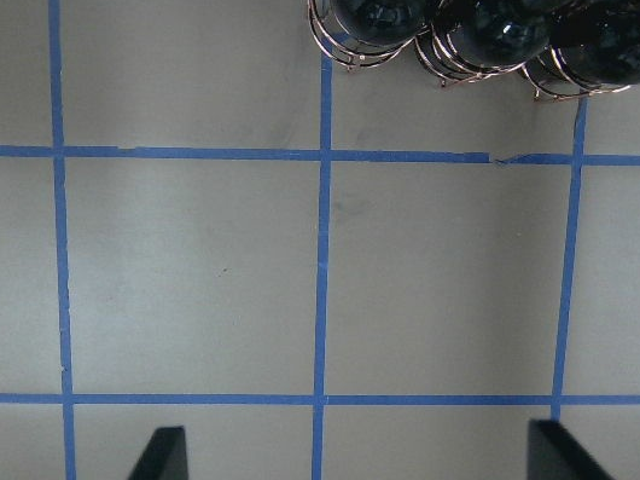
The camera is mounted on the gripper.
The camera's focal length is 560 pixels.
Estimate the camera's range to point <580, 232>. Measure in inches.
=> 21.2 in.
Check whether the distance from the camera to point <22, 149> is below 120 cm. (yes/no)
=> Yes.
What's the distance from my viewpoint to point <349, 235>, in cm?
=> 52.9 cm.
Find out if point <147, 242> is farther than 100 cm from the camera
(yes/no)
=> No.
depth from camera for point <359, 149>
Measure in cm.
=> 51.6 cm.
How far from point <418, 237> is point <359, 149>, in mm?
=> 101 mm.
